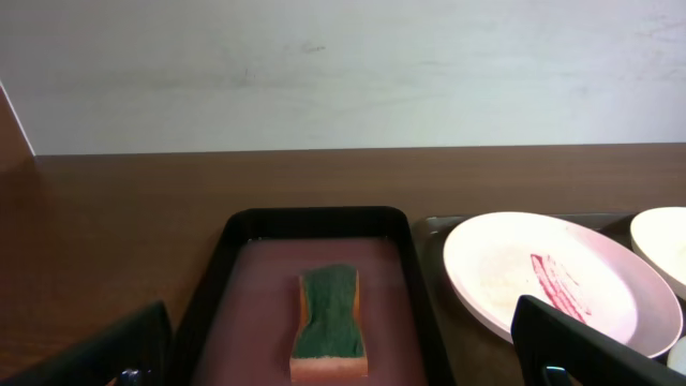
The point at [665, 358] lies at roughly 0.253 metres from the camera.
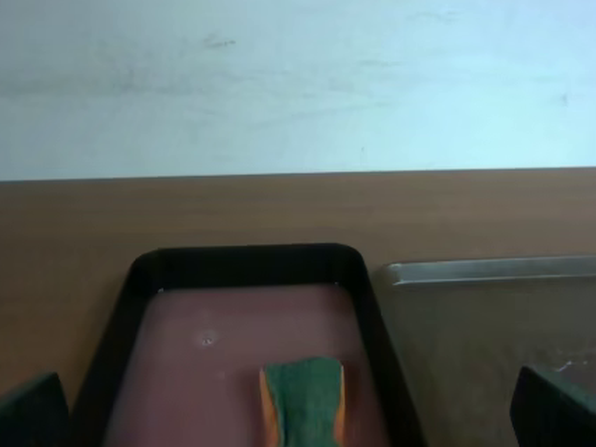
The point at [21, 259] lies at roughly 0.438 metres from the camera.
